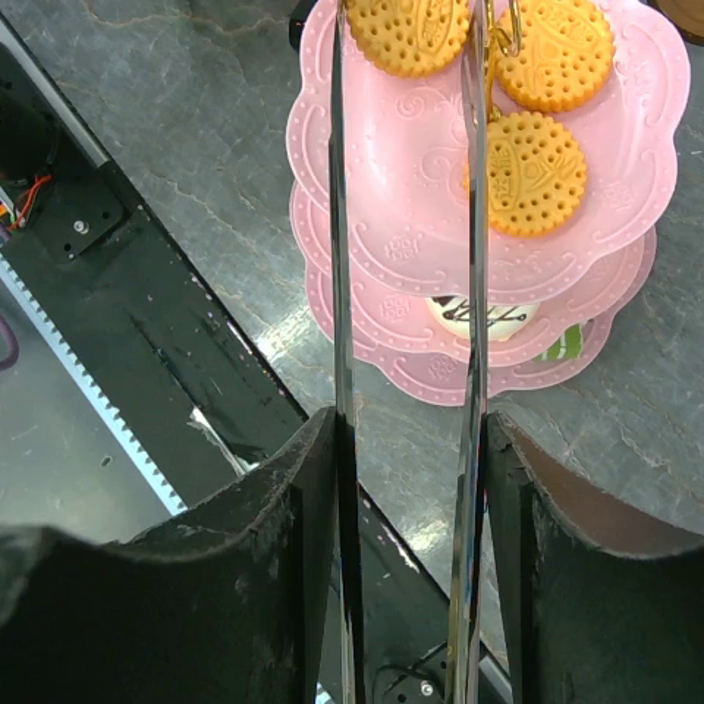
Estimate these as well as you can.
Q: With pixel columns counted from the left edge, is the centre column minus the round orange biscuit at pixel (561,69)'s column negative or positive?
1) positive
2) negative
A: 2) negative
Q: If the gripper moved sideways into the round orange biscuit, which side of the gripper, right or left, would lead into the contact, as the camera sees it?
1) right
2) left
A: 1) right
